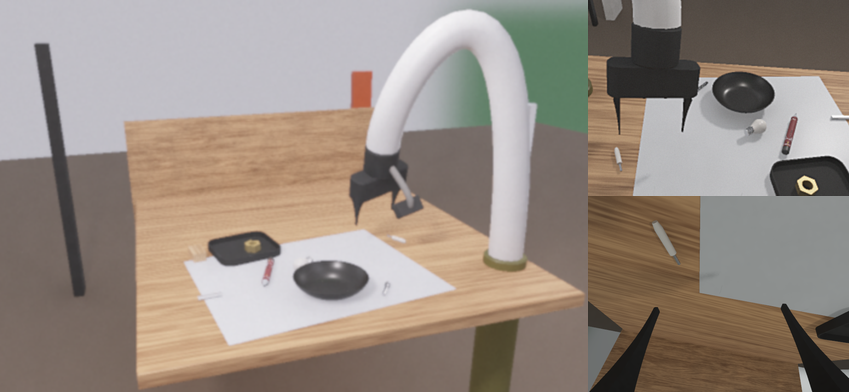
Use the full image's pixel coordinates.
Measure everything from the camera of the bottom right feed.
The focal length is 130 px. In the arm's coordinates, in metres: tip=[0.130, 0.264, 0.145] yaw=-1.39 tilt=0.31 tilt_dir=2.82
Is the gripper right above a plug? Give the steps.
Plug: pixel (665, 240)
Going straight down, the gripper lands at: (728, 252)
Gap right in the image ≈ -0.067 m
Gap up in the image ≈ 0.015 m
Image right, in the arm's axes = (cos(yaw), sin(yaw)) = (cos(-1.39), sin(-1.39)) = (0.180, -0.984)
Image up, in the arm's axes = (-sin(yaw), cos(yaw)) = (0.984, 0.180)
Move = gap right * image right + gap up * image up = -0.067 * (0.180, -0.984) + 0.015 * (0.984, 0.180) = (0.003, 0.069) m
Target = tip + move = (0.130, 0.264) + (0.003, 0.069) = (0.133, 0.333) m
Distance to move = sqrt(0.003^2 + 0.069^2) = 0.069 m
Lined up (within 0.02 m)? 0.069 >= 0.02, so no
